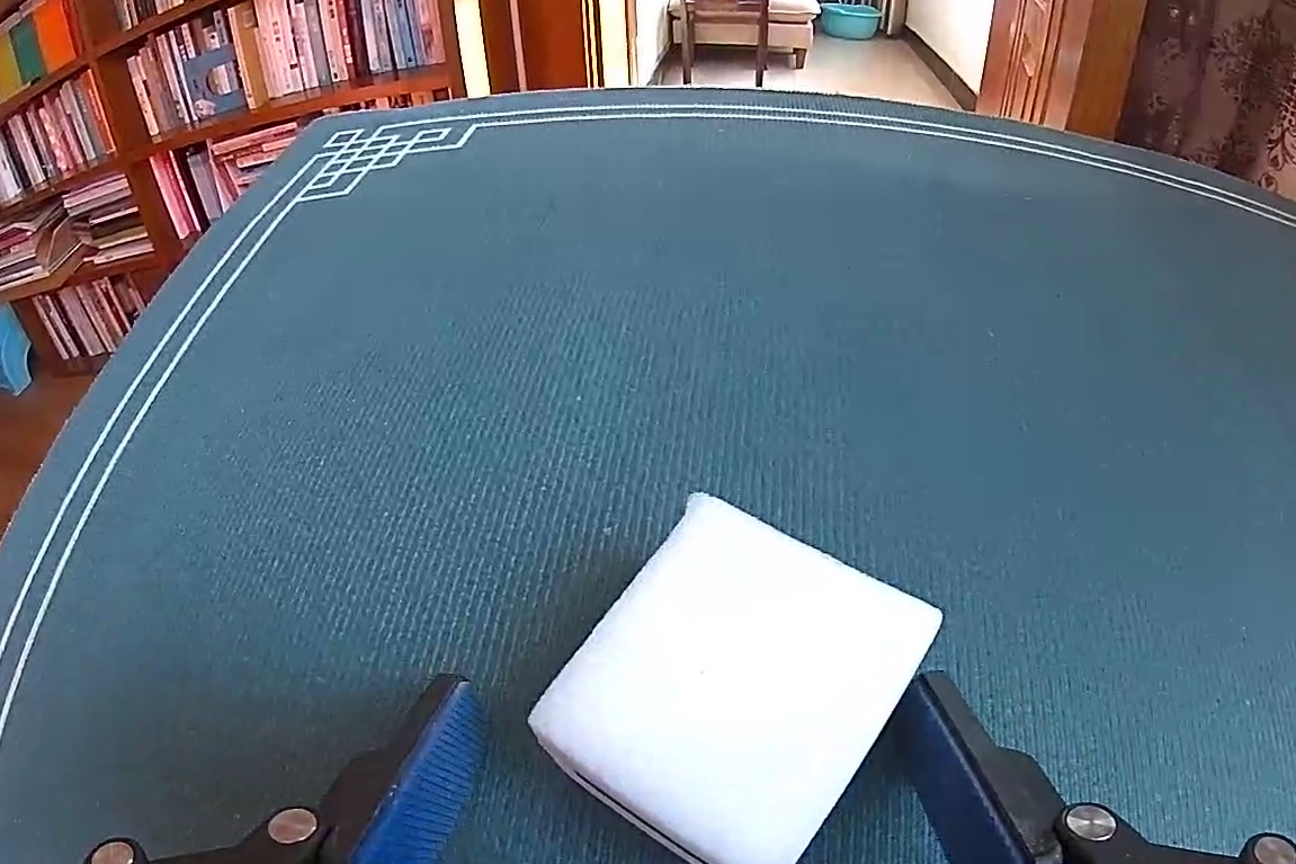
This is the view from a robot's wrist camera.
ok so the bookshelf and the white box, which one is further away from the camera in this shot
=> bookshelf
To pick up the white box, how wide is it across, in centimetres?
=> 4.4
